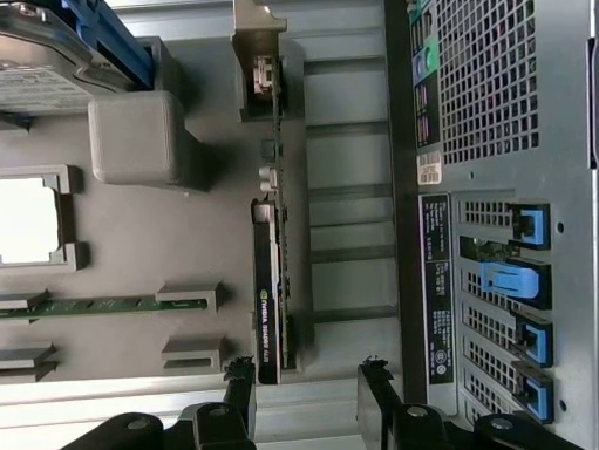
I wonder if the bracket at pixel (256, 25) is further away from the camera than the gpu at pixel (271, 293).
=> no
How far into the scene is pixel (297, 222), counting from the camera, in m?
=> About 0.292 m.
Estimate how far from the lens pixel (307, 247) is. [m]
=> About 0.294 m.
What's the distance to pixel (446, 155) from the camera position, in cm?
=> Roughly 24.1 cm from the viewpoint.
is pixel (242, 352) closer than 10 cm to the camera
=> no
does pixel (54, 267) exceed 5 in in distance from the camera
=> yes
